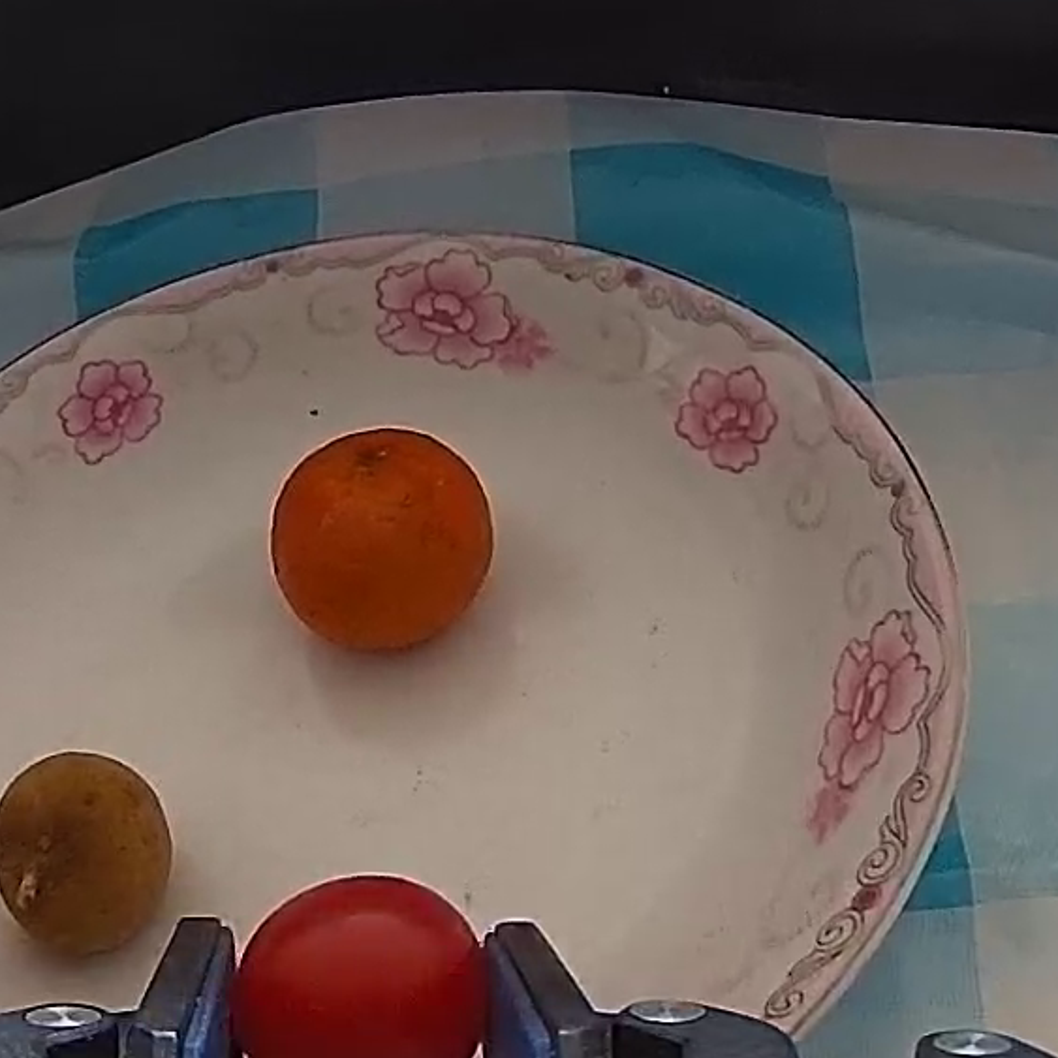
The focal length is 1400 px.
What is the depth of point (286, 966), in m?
0.135
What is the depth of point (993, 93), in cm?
27.0
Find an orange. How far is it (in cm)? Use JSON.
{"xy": [382, 536], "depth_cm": 21.3}
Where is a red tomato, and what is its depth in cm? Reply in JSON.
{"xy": [357, 993], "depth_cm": 13.2}
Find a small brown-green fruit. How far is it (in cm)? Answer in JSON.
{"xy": [81, 852], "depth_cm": 19.2}
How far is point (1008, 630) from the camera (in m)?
0.214
